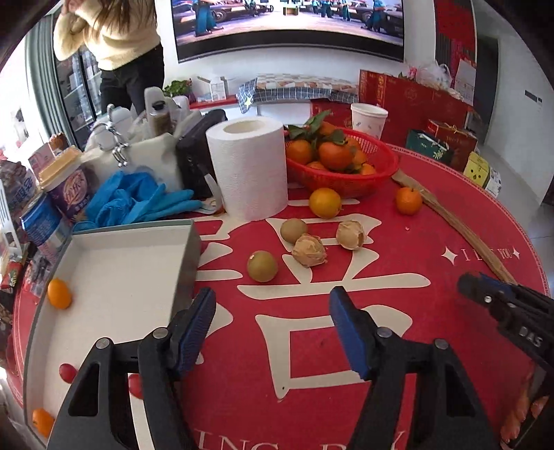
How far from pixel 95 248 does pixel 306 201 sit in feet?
0.968

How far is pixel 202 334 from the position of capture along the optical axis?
87mm

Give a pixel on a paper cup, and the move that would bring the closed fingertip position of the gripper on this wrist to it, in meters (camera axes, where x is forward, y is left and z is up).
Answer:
[368,119], offset (0.175, -0.169, 0.239)

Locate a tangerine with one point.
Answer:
(409,200)

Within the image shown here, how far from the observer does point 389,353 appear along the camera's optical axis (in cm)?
6.0

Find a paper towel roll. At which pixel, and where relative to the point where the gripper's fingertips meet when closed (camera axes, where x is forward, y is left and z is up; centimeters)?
(250, 166), offset (6.3, 2.0, 10.1)

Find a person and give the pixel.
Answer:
(114, 45)

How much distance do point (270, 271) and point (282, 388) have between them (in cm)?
9.5

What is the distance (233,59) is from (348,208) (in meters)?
1.777

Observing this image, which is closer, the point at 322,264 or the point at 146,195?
the point at 322,264

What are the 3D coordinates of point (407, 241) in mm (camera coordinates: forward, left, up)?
(207, -153, -5)

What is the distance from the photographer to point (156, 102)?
0.187 meters

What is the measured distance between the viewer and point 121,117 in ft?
0.623

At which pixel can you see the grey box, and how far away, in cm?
[118,273], 19.5 cm

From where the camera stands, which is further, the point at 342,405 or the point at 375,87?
the point at 375,87

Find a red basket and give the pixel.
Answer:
(346, 173)

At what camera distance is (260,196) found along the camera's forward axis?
22.2 cm

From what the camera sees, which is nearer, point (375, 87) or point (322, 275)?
point (322, 275)

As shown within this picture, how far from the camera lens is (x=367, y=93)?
1.104m

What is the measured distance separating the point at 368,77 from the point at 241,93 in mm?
909

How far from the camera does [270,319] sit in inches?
6.42

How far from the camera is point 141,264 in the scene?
203 millimetres

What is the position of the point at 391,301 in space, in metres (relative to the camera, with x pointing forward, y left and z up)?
(0.162, -0.107, -0.058)
